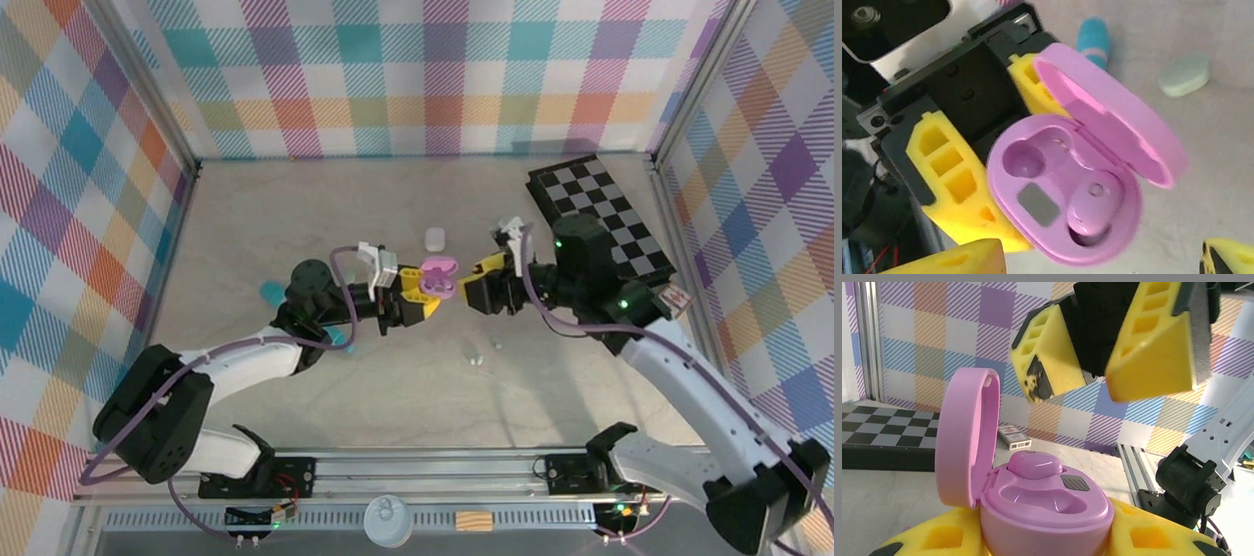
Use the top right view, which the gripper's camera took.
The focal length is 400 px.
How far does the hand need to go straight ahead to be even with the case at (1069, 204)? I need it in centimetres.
Close to 3.2 centimetres.

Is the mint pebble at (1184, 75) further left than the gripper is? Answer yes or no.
No.

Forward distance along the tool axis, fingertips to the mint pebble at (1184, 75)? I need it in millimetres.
348 millimetres or so.

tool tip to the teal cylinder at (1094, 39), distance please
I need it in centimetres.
That's about 44.3 centimetres.

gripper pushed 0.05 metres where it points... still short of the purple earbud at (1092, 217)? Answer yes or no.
No.

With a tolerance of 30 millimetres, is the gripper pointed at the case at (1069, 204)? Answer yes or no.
Yes.

